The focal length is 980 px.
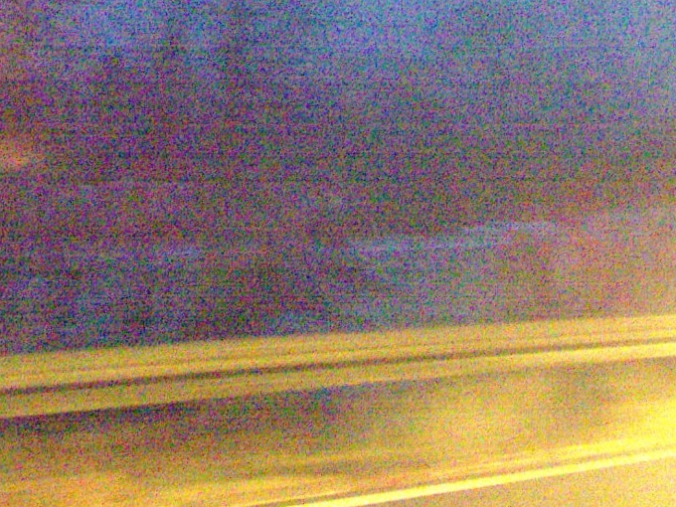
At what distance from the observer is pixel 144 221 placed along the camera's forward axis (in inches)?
1208

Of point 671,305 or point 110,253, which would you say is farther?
point 110,253

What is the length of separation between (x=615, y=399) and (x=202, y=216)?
24.0 m

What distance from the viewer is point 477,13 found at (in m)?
32.1

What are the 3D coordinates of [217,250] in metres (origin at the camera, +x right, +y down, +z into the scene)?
(-4.12, -0.14, 34.44)

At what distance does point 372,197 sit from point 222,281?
6.74m

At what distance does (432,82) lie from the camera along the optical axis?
31.9 metres

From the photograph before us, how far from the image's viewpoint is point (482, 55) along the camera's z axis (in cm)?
3166

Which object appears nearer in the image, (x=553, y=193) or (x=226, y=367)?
(x=226, y=367)

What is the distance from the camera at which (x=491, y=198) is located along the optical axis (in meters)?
32.3

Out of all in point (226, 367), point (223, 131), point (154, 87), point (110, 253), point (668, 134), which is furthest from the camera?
point (668, 134)

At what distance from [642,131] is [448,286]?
1453 cm

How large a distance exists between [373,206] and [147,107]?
772 centimetres

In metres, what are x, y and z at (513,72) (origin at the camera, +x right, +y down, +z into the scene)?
(5.82, -5.74, 31.60)

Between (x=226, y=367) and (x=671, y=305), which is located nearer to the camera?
(x=226, y=367)

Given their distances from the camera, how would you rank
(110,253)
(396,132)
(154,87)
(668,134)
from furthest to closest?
(668,134), (396,132), (110,253), (154,87)

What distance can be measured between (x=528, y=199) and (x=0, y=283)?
16611 millimetres

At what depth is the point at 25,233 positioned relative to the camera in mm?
22581

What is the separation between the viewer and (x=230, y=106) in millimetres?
38394

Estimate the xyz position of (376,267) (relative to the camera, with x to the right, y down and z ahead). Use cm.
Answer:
(173, 60, 4256)

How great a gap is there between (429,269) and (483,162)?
10603 mm

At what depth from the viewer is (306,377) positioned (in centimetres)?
559

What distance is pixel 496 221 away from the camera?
33169mm
